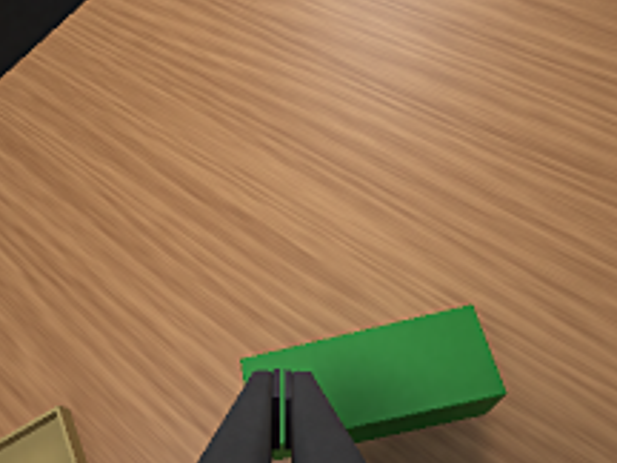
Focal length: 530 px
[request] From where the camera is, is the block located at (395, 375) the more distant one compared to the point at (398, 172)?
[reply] No.
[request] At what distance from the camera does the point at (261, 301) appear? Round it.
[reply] 29 cm.
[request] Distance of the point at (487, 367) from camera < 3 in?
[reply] No.
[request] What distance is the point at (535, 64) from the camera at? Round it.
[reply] 34 cm.
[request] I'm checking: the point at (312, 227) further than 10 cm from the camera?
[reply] Yes.
